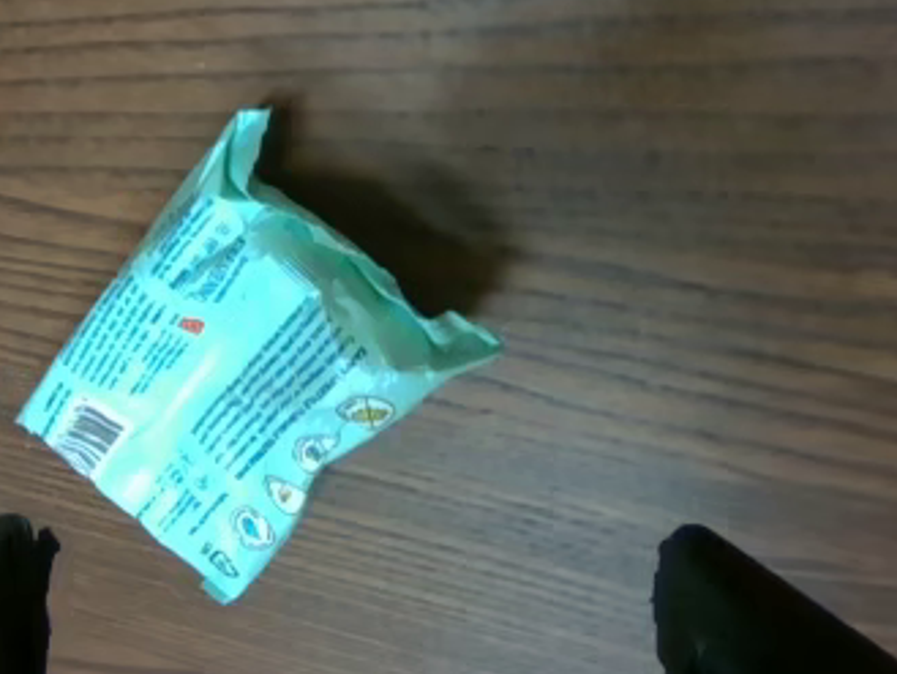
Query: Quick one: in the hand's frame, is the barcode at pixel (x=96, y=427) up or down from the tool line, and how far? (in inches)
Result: Move the gripper 2.7 inches down.
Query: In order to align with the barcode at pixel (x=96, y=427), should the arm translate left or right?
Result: Left, that's it.
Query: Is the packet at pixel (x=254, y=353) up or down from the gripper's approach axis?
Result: It's down.
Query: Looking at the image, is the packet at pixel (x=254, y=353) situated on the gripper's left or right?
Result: Looks like left.
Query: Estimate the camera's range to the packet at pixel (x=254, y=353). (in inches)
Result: It's 7.7 inches away.
